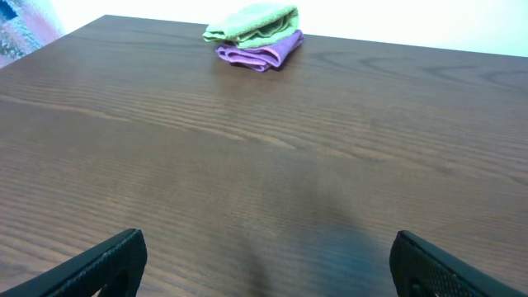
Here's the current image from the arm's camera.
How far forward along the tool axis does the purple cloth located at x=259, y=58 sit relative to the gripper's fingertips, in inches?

15.2 in

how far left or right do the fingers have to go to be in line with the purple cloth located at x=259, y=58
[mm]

Left by 12 mm

